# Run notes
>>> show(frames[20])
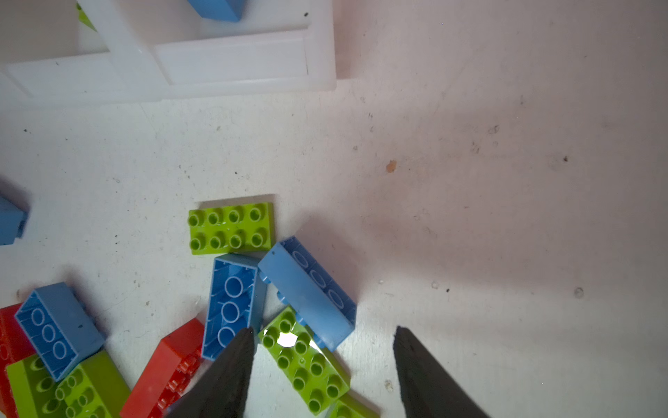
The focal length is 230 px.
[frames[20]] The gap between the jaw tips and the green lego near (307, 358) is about 78 millimetres.
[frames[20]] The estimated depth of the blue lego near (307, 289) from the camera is 136 millimetres.
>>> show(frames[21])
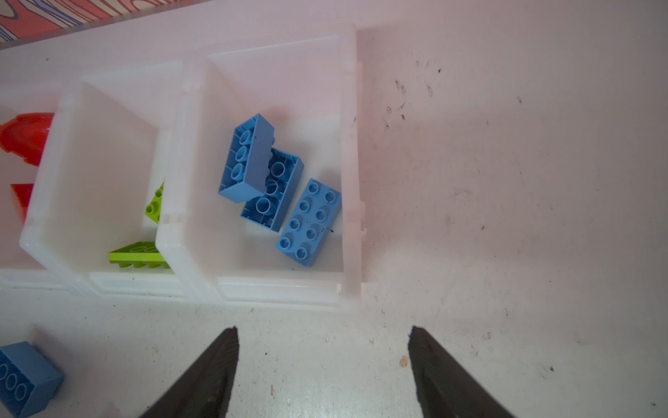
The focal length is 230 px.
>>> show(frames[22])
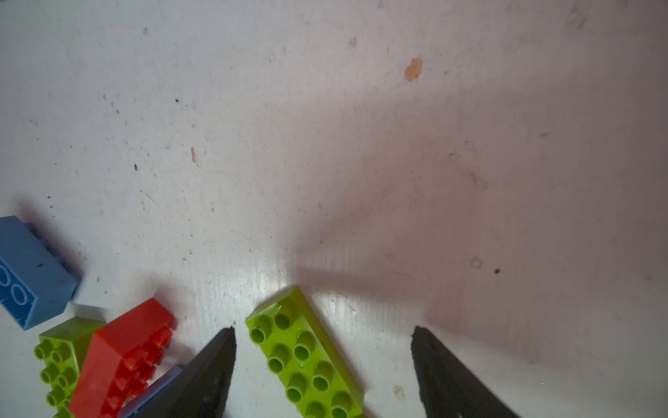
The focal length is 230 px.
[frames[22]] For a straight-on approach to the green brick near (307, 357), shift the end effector 6 millimetres left and 22 millimetres down.
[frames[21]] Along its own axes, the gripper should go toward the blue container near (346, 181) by 17 millimetres right and 39 millimetres up.
